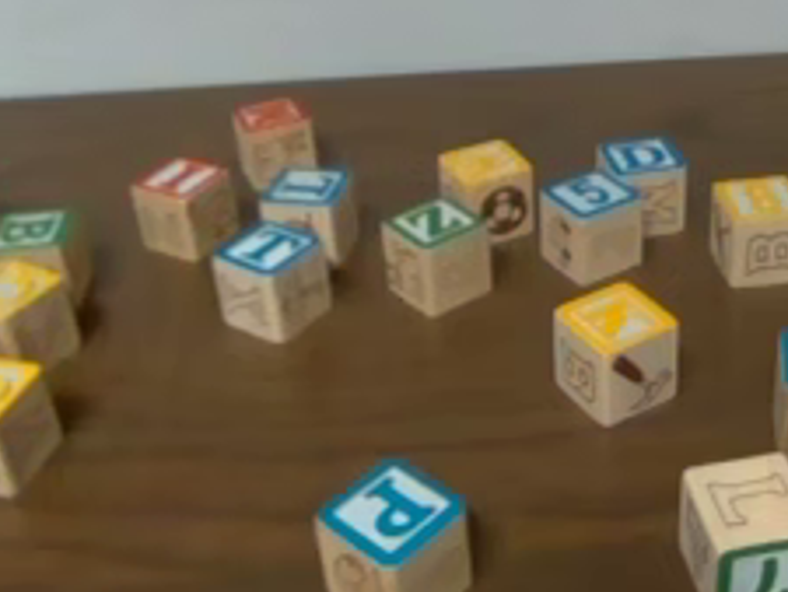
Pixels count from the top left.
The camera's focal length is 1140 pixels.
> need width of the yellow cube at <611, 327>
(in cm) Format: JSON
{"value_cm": 3.9}
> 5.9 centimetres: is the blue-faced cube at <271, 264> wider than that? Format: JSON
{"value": false}
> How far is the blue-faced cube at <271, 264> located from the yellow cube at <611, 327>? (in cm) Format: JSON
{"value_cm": 12.5}
